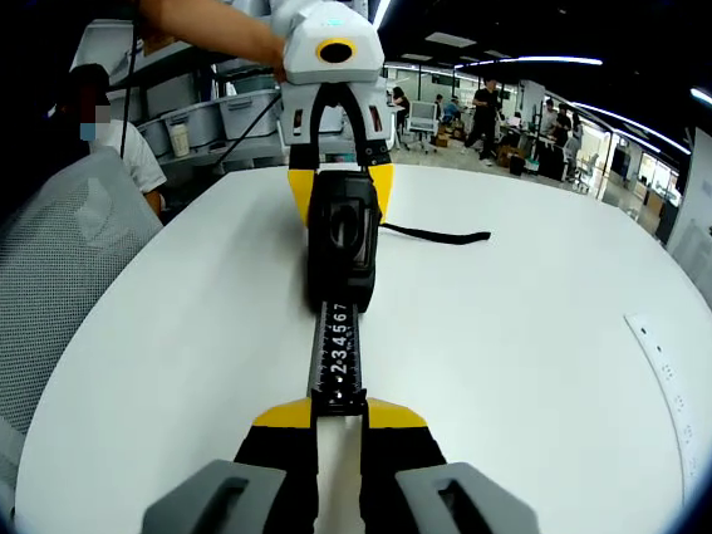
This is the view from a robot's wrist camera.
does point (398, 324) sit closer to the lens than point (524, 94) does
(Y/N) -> Y.
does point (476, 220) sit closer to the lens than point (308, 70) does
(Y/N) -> N.
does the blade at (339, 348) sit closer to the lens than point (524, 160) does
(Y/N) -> Y.
